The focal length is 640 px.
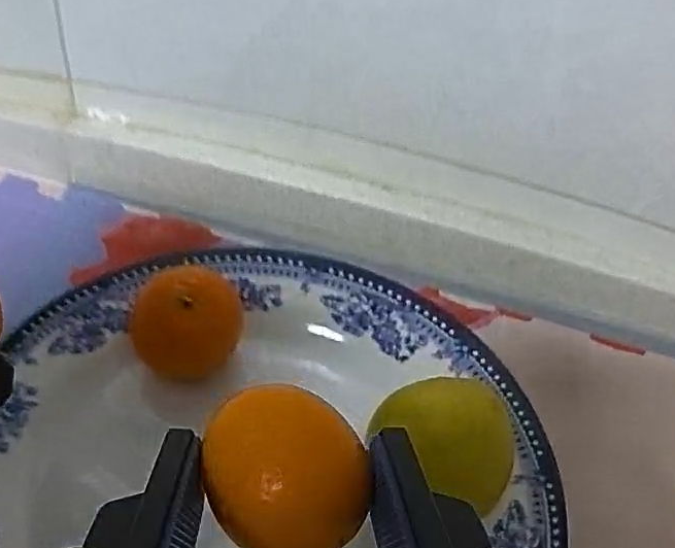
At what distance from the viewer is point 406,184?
0.839 ft

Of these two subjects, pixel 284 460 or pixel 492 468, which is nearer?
pixel 284 460

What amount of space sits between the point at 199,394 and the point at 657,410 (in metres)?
0.185

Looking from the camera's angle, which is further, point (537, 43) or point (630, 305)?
point (630, 305)

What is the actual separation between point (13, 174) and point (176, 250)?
0.109m

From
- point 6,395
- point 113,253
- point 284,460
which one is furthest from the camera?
point 113,253

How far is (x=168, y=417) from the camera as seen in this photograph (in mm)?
220

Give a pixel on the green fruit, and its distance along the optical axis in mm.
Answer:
(446, 431), 179 mm

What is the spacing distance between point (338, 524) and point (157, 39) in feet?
0.697

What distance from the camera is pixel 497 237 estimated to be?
0.806 feet

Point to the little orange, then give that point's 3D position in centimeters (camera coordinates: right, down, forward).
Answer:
(186, 320), at (-5.2, 1.6, 21.3)

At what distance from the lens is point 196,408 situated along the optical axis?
0.736ft

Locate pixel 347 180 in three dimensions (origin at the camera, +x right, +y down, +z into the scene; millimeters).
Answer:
(4, -38, 259)

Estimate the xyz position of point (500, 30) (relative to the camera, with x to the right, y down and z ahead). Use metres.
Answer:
(0.057, -0.083, 0.201)

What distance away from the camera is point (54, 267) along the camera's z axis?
0.867 feet

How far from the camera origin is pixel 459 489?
0.176 meters

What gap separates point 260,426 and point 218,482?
0.041 ft

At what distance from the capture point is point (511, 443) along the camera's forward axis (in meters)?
0.186

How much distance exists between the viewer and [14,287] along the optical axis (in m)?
0.255
